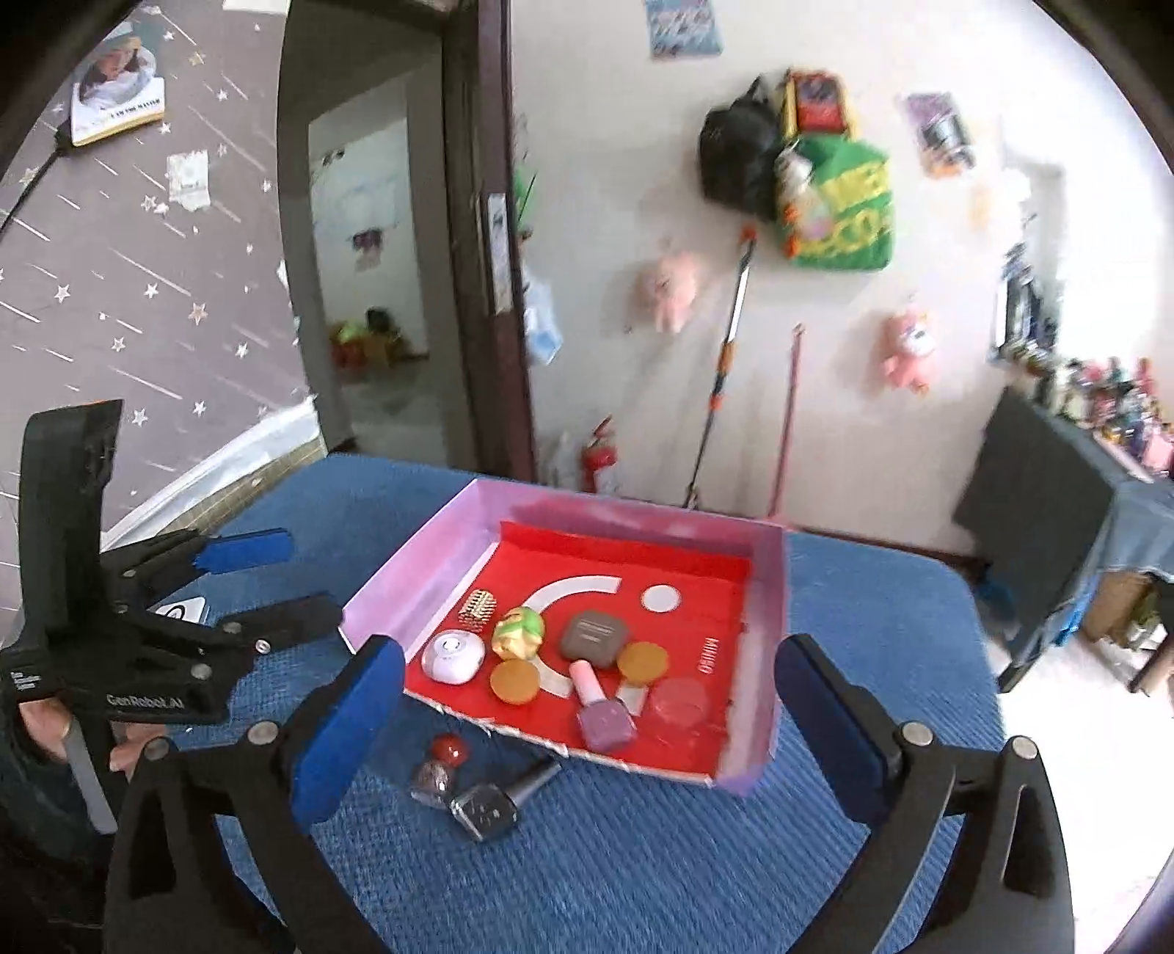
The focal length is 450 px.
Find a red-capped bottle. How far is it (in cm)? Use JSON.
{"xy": [441, 767], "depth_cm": 23.6}
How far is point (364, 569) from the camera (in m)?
0.411
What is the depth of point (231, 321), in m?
0.553
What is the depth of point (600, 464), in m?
1.488
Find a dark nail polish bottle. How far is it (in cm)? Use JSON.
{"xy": [500, 800], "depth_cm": 21.8}
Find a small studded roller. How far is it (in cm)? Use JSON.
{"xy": [479, 607], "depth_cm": 37.0}
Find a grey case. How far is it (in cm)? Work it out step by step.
Position in the image: (593, 637)
Endpoints: (564, 631), (624, 646)
Size in the image = sqrt((624 - 564)^2 + (646 - 631)^2) = 62 px
Physical size: about 4.7 cm
Depth = focal length * physical size / size in the image = 450 * 4.7 / 62 = 34.1 cm
